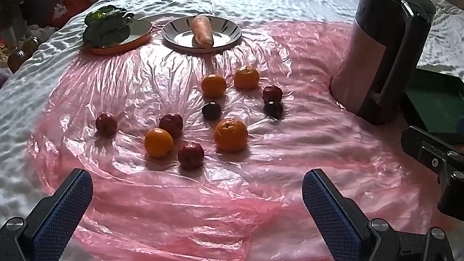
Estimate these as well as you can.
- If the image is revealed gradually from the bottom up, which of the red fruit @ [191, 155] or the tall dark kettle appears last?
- The tall dark kettle.
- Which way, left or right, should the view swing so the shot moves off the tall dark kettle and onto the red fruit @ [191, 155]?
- Left.
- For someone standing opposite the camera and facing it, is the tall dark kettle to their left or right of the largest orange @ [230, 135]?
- Left.
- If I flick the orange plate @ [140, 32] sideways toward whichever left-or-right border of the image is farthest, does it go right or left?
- Right.
